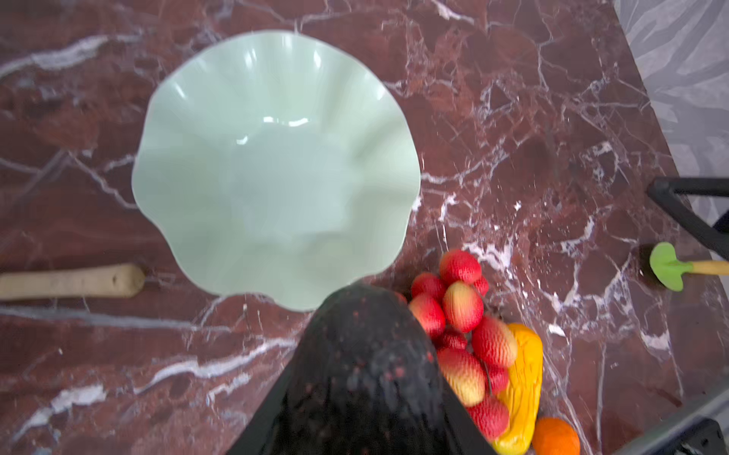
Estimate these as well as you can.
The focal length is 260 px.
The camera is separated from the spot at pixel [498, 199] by 34.7cm.
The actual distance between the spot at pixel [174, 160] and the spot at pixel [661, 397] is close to 65.0cm.
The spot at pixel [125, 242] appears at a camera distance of 22.2cm.
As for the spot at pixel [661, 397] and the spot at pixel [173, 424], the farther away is the spot at pixel [661, 397].
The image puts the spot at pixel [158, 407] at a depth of 20.8cm.
